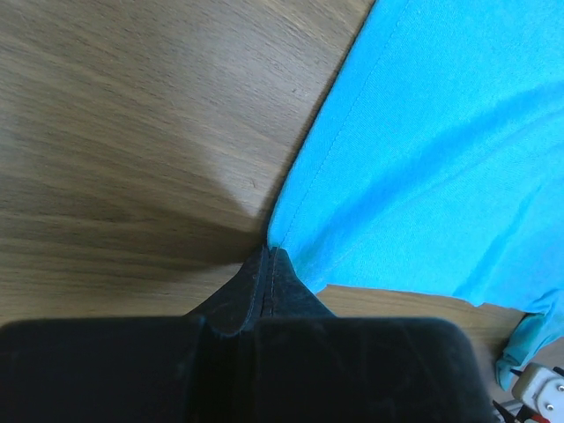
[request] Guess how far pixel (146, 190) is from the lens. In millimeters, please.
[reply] 116
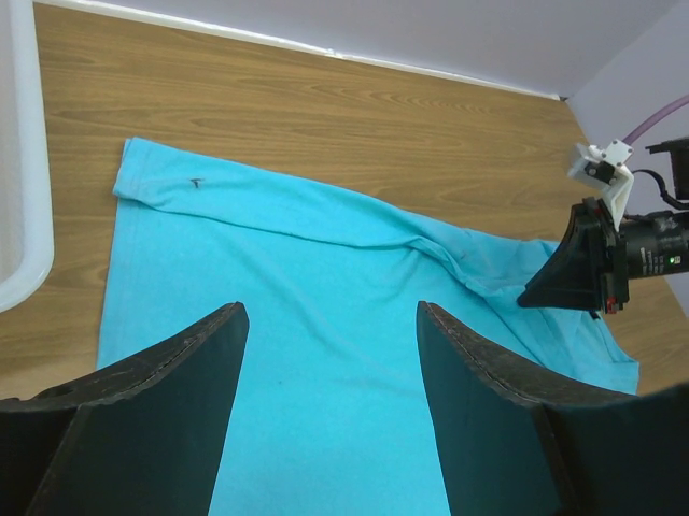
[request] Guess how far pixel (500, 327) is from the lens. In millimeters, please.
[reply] 504
